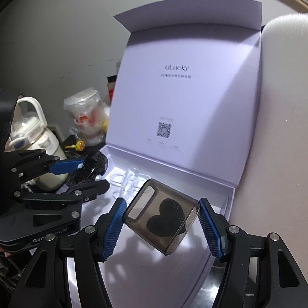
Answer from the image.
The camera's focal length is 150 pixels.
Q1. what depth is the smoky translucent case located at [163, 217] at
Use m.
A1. approx. 0.088 metres

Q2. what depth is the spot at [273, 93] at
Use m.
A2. approx. 0.089 metres

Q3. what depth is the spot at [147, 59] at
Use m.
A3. approx. 0.192 metres

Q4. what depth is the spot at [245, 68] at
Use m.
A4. approx. 0.128 metres

